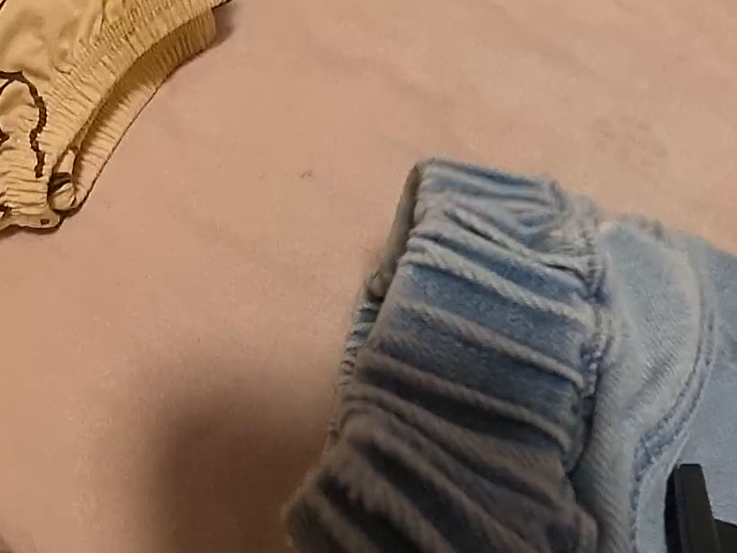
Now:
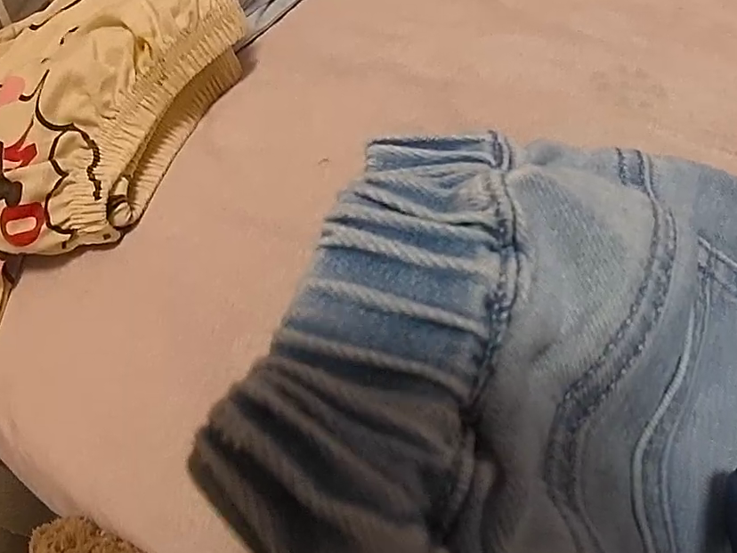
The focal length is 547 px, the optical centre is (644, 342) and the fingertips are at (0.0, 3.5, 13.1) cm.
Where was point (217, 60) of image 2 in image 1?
[194, 21]
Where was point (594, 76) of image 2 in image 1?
[597, 120]
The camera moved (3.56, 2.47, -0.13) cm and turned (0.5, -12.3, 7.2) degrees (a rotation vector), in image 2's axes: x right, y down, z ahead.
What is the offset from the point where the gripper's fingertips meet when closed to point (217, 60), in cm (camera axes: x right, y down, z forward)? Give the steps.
In image 1: (194, 21)
Lens distortion: large, but it has little effect on this depth
Without the rotation = (194, 21) rotated by (-0.5, 12.3, -7.2) degrees = (335, 115)
Parallax in x = 335 - 217 = 118 px
Pixels from centre = 335 - 644 = -309 px
Depth = (focal length * move right - pixels from centre * move ahead) / parallax = (547 * 3.56 - (-309) * (-0.13)) / 118 = (1947.32 - 40.17) / 118 = 1907.15 / 118 = 16.2 cm
Right of the camera ≈ -19.0 cm
Down from the camera ≈ -12.5 cm
From the fingertips = (right, down, depth) - fingertips = (-19.0, -12.5, 16.2) - (0.0, 3.5, 13.1) = (-19.0, -16.0, 3.1) cm
Between the fingers? no
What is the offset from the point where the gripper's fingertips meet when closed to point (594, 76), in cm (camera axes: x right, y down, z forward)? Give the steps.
In image 1: (597, 120)
Lens distortion: large, but it has little effect on this depth
Without the rotation = (597, 120) rotated by (-0.5, 12.3, -7.2) degrees = (687, 126)
Parallax in x = 687 - 594 = 93 px
Pixels from centre = 687 - 644 = 43 px
Depth = (focal length * move right - pixels from centre * move ahead) / parallax = (547 * 3.56 - 43 * (-0.13)) / 93 = (1947.32 - (-5.59)) / 93 = 1952.91 / 93 = 21.0 cm
Right of the camera ≈ -2.1 cm
Down from the camera ≈ -11.1 cm
From the fingertips = (right, down, depth) - fingertips = (-2.1, -11.1, 21.0) - (0.0, 3.5, 13.1) = (-2.1, -14.6, 7.9) cm
Between the fingers? no
